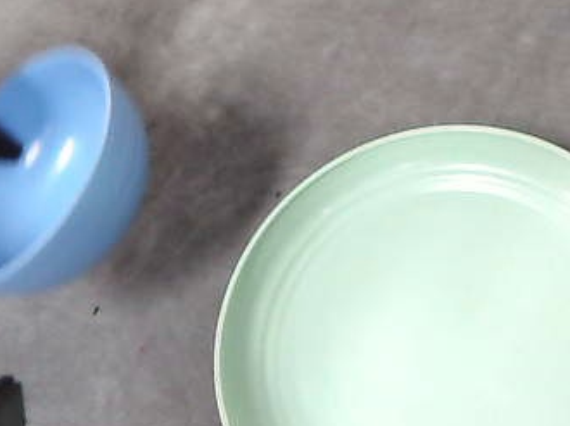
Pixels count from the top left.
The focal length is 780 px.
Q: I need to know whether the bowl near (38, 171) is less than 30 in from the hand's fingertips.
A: yes
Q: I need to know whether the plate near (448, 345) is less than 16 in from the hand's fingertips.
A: yes
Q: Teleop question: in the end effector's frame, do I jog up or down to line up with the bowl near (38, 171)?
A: down
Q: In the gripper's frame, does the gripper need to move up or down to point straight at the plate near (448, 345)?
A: down
